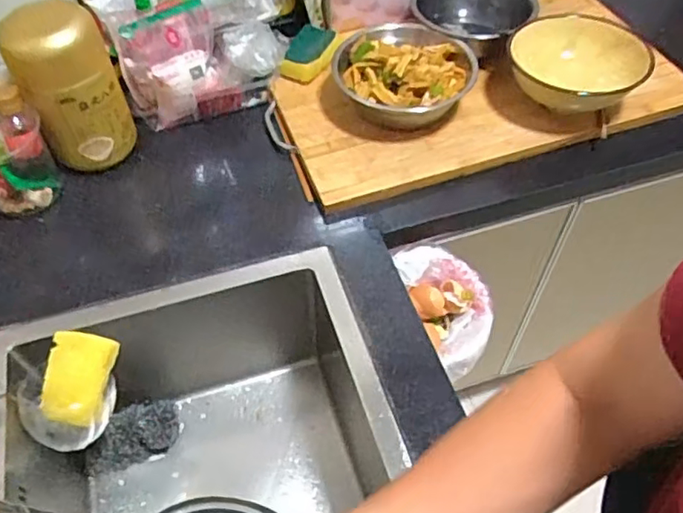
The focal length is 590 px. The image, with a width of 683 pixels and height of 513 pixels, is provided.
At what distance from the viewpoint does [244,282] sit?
67.9cm

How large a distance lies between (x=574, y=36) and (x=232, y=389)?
0.660 m

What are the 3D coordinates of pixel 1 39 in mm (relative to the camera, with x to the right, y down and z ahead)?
(-371, -235, 647)

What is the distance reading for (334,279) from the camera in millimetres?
658

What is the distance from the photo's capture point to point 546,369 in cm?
36.7

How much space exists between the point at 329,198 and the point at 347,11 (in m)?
0.350

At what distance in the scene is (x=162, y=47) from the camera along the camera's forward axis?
0.754 meters

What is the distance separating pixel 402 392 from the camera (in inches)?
22.83

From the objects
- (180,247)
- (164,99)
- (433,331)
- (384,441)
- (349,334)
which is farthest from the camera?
(180,247)

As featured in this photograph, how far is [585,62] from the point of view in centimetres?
79.7

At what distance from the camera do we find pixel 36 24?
25.84 inches

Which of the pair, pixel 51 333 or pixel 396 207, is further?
pixel 396 207

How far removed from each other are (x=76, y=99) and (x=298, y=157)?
10.67 inches

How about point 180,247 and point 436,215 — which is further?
point 180,247

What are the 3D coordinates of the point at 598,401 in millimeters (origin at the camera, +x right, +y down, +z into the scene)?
(152, 86, 346)

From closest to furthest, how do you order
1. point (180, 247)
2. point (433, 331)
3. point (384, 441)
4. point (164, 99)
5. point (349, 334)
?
point (384, 441) < point (349, 334) < point (433, 331) < point (164, 99) < point (180, 247)

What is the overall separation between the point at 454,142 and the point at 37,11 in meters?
0.505

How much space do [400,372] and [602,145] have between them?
0.428 metres

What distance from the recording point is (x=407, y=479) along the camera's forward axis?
0.384 metres

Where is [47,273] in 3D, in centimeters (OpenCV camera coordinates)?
(-40.2, 2.4, 79.8)

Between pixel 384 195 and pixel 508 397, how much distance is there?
392 mm

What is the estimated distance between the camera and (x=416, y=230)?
0.726 metres

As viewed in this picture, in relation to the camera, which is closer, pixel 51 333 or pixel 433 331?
pixel 51 333
